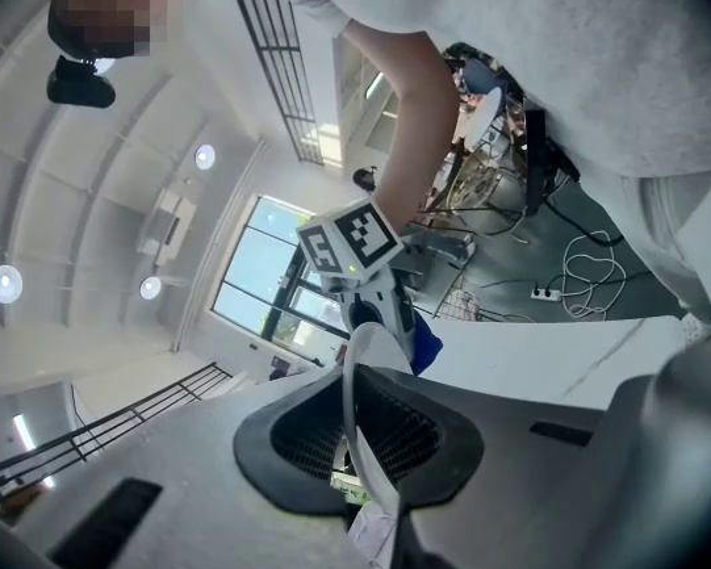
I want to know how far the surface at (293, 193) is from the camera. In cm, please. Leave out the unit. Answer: 464
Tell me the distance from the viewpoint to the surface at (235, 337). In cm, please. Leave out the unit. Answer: 453
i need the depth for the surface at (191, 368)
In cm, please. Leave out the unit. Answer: 388
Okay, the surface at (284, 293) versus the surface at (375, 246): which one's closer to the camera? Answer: surface at (375, 246)
